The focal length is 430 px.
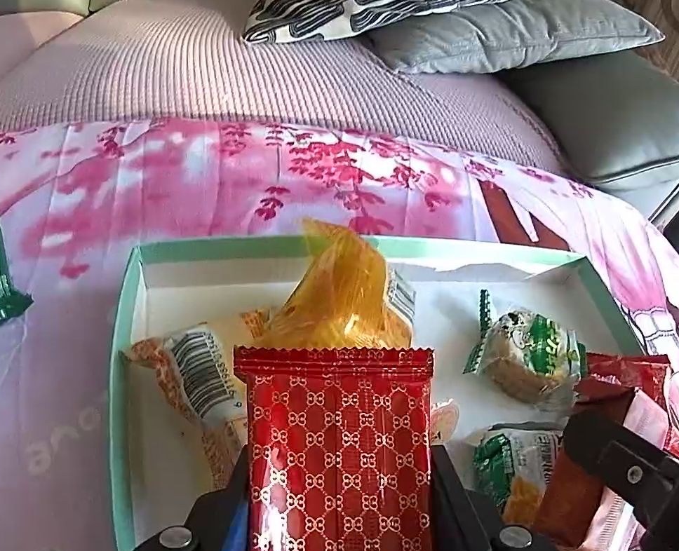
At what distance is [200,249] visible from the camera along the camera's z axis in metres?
0.200

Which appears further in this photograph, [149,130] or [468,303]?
[149,130]

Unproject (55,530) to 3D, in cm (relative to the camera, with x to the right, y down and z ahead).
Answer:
(-11.5, 9.5, 12.1)

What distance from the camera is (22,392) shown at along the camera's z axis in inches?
6.10

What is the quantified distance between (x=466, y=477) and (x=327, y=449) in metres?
0.108

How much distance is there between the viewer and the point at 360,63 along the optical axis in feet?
1.487

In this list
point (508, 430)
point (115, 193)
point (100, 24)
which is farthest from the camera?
point (100, 24)

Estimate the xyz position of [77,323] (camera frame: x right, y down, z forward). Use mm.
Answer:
(-131, 19, 186)

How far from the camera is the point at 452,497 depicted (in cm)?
8.6

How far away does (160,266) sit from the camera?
0.649 ft

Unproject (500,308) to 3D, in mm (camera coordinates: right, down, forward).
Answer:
(101, 18, 257)

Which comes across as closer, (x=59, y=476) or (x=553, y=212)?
(x=59, y=476)

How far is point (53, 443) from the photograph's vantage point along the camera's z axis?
145 millimetres

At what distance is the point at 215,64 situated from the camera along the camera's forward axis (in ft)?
1.296

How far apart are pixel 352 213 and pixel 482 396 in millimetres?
143

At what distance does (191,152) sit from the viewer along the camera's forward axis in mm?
291

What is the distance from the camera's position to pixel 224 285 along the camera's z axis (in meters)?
0.217

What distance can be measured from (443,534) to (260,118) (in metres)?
0.377

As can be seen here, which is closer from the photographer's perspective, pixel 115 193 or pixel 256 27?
pixel 115 193

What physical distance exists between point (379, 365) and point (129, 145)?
271 mm

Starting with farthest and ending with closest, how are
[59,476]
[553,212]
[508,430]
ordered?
[553,212] > [508,430] > [59,476]

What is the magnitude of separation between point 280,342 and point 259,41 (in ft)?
1.376

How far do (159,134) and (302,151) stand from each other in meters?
0.112
